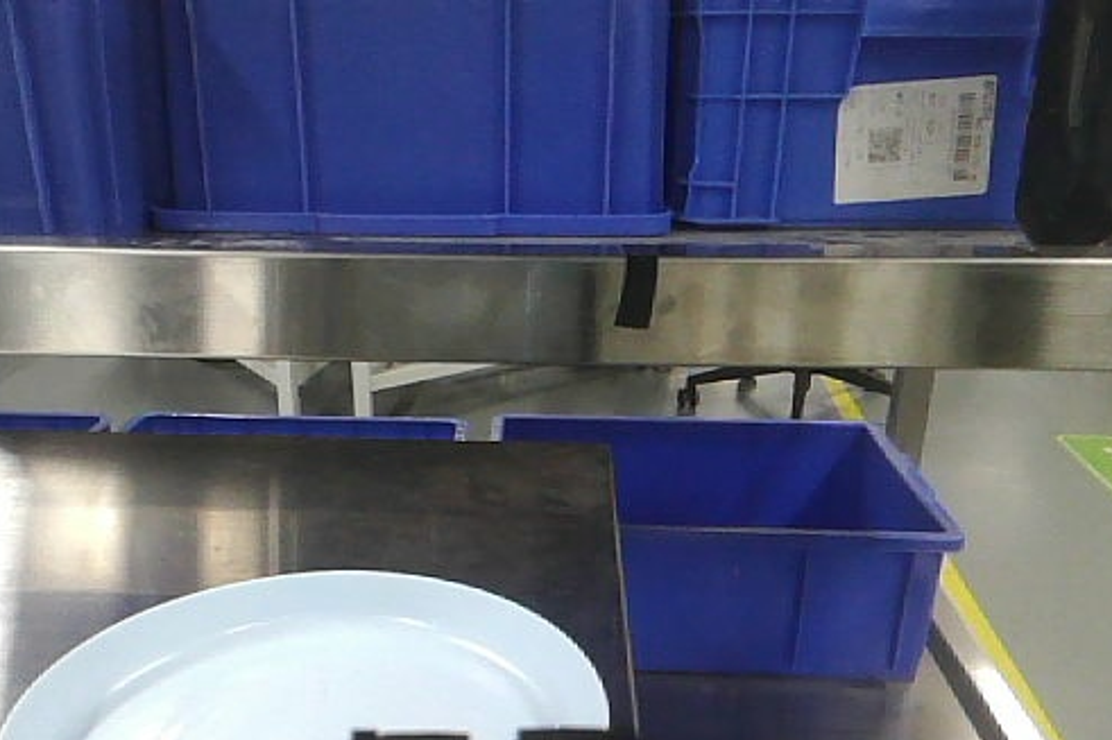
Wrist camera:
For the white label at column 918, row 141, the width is 9.9 cm.
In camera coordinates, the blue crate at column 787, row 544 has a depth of 109.5 cm.
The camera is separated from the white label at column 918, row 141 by 73.1 cm.
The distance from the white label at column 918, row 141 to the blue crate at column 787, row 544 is 45.5 cm.
